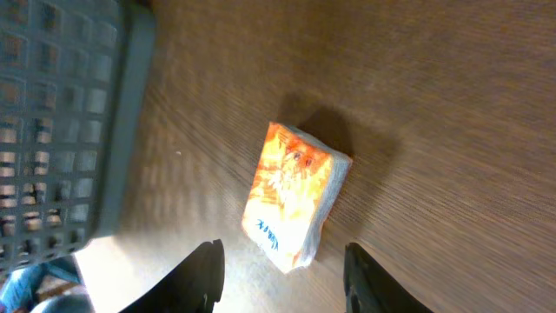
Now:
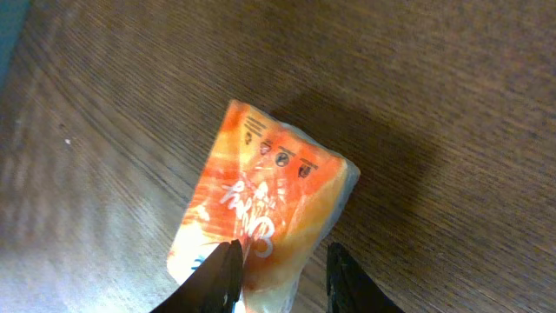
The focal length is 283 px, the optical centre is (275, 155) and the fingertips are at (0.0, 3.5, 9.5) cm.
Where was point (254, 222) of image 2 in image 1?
[285, 194]
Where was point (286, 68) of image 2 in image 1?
[306, 94]
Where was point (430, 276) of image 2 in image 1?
[400, 226]
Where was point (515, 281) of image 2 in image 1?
[449, 224]
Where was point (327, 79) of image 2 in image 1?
[331, 100]
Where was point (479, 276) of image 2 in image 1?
[428, 224]
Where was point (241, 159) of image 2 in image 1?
[277, 157]
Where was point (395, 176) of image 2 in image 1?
[375, 162]
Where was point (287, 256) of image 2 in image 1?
[304, 212]
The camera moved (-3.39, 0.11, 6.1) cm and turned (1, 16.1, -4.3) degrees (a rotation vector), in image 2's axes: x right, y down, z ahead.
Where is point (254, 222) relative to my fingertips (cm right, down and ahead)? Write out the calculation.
In image 1: (285, 194)
Lens distortion: small
Without the rotation = (285, 194) rotated by (-1, -16.1, 4.3) degrees = (201, 198)
Disparity in x = 201 - 254 = -53 px
Pixels from centre = 201 - 275 = -74 px
Depth = (focal length × move right - pixels from centre × move ahead) / disparity = (283 × (-3.39) - (-74) × 6.1) / (-53) = (-959.37 - (-451.4)) / (-53) = -507.97 / (-53) = 9.6 cm
Right of the camera = (x - centre x) × depth / focal length = (254 - 275) × 9.6 / 283 = -0.7 cm
Down from the camera = (y - centre y) × depth / focal length = (222 - 155) × 9.6 / 283 = 2.3 cm
Offset = (right, down, depth) - fingertips = (-0.7, 2.3, 9.6) - (0.0, 3.5, 9.5) = (-0.7, -1.2, 0.1) cm
Between the fingers? maybe
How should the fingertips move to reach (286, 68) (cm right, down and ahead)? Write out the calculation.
In image 1: (306, 94)
Lens distortion: small
Without the rotation = (306, 94) rotated by (-1, -16.1, 4.3) degrees = (230, 98)
Disparity in x = 230 - 286 = -56 px
Pixels from centre = 230 - 275 = -45 px
Depth = (focal length × move right - pixels from centre × move ahead) / disparity = (283 × (-3.39) - (-45) × 6.1) / (-56) = (-959.37 - (-274.5)) / (-56) = -684.87 / (-56) = 12.2 cm
Right of the camera = (x - centre x) × depth / focal length = (286 - 275) × 12.2 / 283 = 0.5 cm
Down from the camera = (y - centre y) × depth / focal length = (68 - 155) × 12.2 / 283 = -3.8 cm
Offset = (right, down, depth) - fingertips = (0.5, -3.8, 12.2) - (0.0, 3.5, 9.5) = (0.5, -7.3, 2.7) cm
Between the fingers? no
